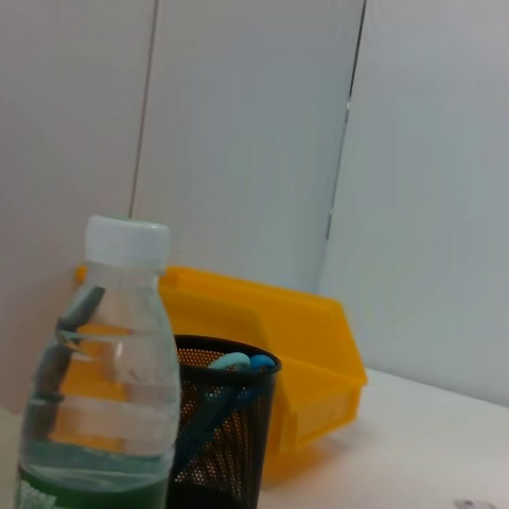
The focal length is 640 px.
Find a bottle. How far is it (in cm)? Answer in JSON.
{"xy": [98, 391], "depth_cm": 23.7}
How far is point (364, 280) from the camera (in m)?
0.90
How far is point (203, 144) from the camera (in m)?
0.65
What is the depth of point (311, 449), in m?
0.54
